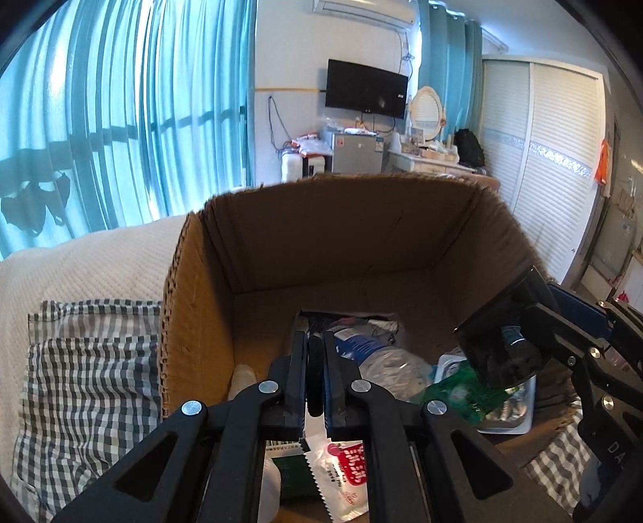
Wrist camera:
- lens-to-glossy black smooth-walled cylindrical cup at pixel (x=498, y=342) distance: 109 mm.
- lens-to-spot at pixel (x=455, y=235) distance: 232 mm.
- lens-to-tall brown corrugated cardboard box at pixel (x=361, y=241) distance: 233 mm.
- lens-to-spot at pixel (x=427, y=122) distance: 1686 mm.
